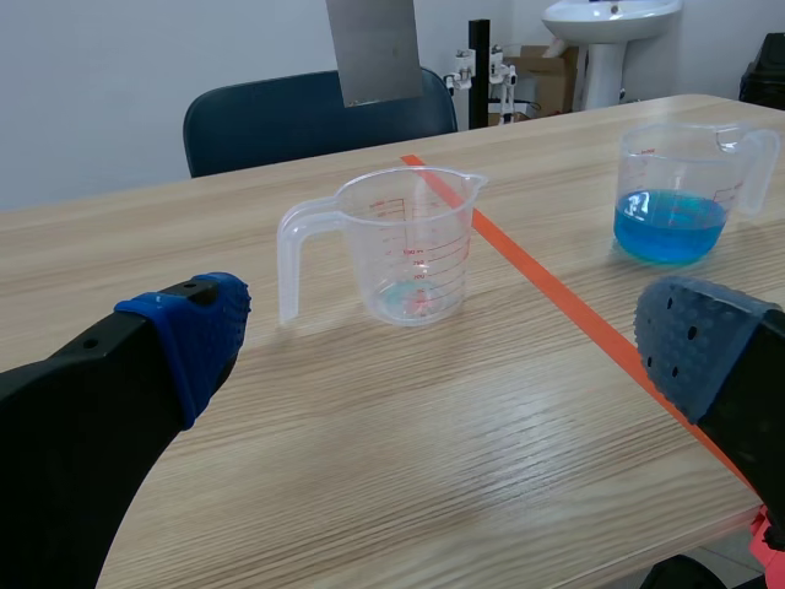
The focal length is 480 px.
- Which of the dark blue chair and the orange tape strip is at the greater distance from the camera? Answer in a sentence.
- Out of the dark blue chair and the orange tape strip, the one further from the camera is the dark blue chair.
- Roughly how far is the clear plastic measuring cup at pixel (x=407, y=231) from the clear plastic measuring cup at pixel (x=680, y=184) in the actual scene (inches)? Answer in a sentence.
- The distance of the clear plastic measuring cup at pixel (x=407, y=231) from the clear plastic measuring cup at pixel (x=680, y=184) is about 8.4 in.
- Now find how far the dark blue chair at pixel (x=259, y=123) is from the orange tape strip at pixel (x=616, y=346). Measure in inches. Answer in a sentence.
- The orange tape strip at pixel (x=616, y=346) and the dark blue chair at pixel (x=259, y=123) sit about 23.8 in from each other.
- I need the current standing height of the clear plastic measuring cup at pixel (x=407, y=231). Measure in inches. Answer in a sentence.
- As it sits, the clear plastic measuring cup at pixel (x=407, y=231) is 3.5 in tall.
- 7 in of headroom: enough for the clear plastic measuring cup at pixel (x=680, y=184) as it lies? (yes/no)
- Yes.
